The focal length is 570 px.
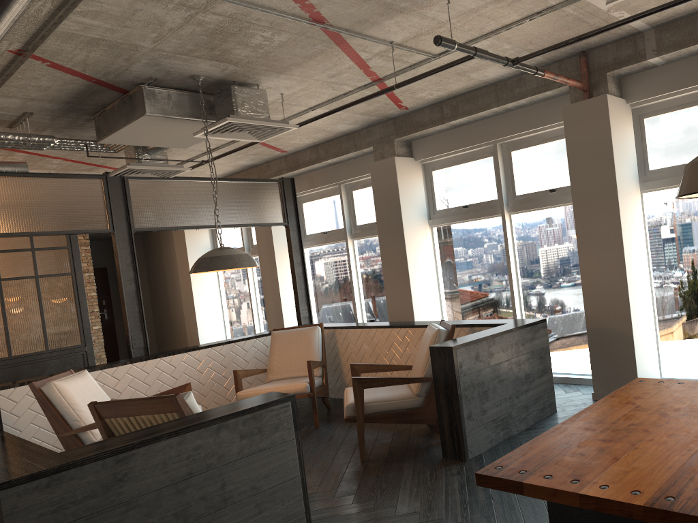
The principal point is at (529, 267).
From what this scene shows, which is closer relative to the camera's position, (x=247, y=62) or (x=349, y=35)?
(x=349, y=35)

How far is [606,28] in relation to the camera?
3.57 m

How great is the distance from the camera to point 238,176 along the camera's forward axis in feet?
28.5

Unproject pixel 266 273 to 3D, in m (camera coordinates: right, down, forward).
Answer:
(-3.88, 0.09, 8.39)

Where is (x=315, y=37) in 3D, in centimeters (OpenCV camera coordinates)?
(-151, -162, 400)

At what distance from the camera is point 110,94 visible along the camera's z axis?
4.66 m

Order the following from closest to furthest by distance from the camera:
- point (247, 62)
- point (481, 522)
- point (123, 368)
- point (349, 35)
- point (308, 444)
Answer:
point (481, 522), point (349, 35), point (247, 62), point (308, 444), point (123, 368)

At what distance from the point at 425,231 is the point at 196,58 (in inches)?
123

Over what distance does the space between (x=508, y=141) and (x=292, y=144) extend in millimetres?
2985

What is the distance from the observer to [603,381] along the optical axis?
5100mm

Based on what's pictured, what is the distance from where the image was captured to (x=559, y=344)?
601cm

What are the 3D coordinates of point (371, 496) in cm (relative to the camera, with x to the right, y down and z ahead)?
(-99, 145, 360)

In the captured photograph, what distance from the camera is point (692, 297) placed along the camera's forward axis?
510 centimetres

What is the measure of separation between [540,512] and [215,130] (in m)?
4.04

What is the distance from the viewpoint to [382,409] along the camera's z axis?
171 inches

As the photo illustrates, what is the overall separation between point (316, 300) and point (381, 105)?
3.83 metres

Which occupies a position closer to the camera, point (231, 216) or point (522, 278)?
point (522, 278)

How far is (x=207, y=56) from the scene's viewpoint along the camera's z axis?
13.5 feet

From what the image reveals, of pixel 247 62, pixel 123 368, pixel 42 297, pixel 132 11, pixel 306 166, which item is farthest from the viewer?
pixel 306 166

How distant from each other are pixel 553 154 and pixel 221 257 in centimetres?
320

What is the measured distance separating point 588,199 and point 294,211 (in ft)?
14.9

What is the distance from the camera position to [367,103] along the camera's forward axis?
5.78 m

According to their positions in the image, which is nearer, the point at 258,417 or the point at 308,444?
the point at 258,417
